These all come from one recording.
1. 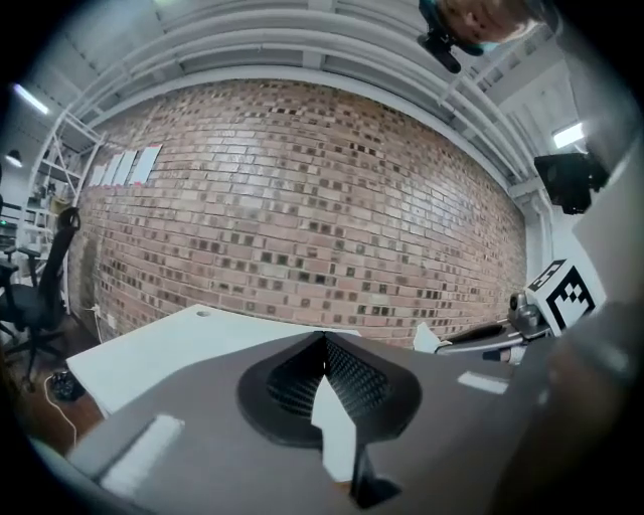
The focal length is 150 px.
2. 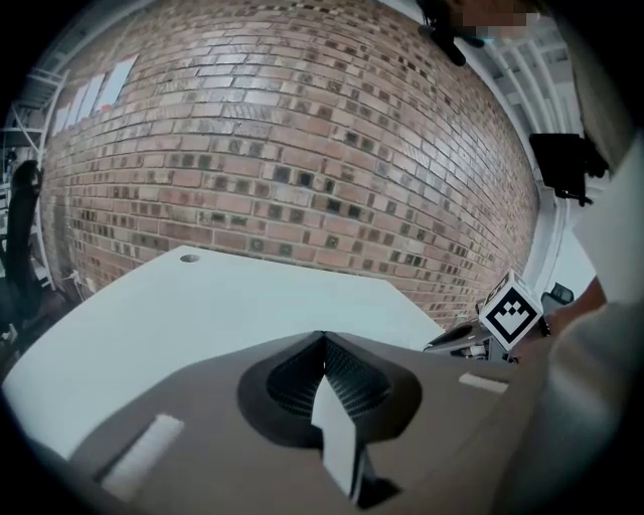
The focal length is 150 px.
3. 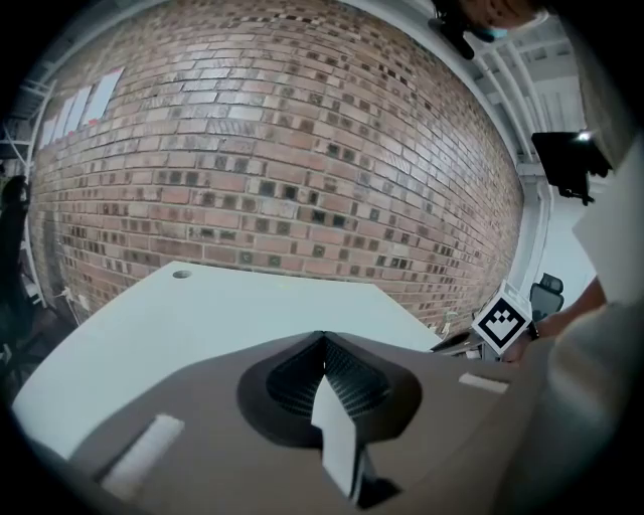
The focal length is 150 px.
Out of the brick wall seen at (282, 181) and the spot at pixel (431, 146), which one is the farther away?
spot at pixel (431, 146)
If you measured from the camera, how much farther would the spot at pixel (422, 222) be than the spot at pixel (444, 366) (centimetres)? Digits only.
59.6
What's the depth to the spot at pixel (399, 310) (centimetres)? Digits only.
45.5
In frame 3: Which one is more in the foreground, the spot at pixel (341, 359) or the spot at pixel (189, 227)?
spot at pixel (341, 359)
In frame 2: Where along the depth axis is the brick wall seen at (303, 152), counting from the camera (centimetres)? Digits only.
42.0
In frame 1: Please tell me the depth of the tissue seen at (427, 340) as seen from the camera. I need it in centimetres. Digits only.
15.7
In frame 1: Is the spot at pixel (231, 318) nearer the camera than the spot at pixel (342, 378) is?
Nope.
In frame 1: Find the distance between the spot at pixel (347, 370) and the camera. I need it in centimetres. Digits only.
7.4
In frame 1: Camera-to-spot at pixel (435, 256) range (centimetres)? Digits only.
81.8
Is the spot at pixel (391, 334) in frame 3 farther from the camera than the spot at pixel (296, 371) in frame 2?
Yep.
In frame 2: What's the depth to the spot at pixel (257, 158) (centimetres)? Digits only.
40.0
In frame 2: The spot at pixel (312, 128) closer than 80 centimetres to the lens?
Yep.
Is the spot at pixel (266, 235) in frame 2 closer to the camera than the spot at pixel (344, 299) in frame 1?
Yep.
